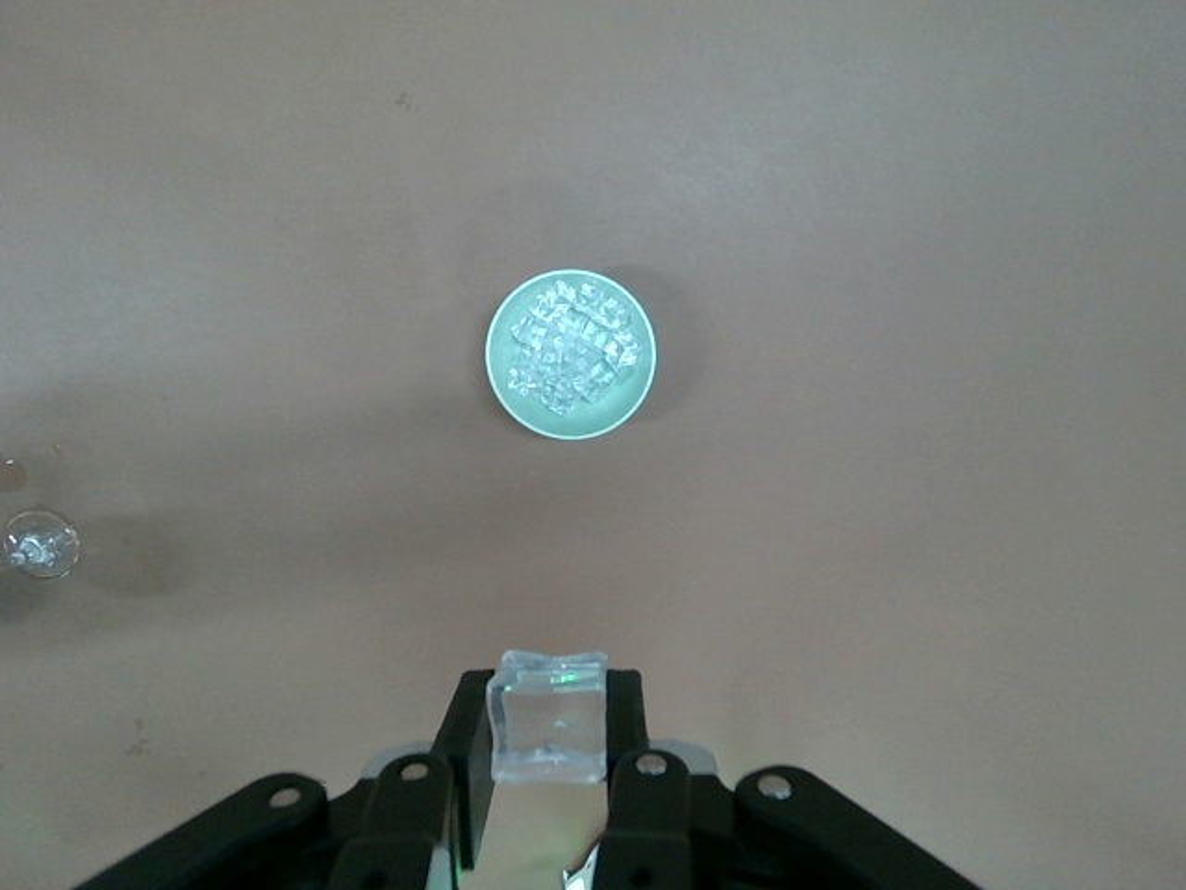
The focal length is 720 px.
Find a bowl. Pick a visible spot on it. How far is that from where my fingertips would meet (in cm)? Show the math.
Where the fingertips would meet: at (549, 709), depth: about 16.4 cm
Bowl: at (501, 381), depth: about 58.1 cm
Forward = object depth - fingertip depth = 58.1 - 16.4 = 41.7 cm
Right of the fingertips: about -6.7 cm
Down from the fingertips: about -11.4 cm
Straight-line distance = sqrt(forward^2 + right^2 + down^2) = sqrt(41.7^2 + (-6.7)^2 + (-11.4)^2) = 43.7 cm
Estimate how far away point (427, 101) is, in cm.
56.9
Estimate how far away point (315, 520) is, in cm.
65.8
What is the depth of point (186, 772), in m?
0.729
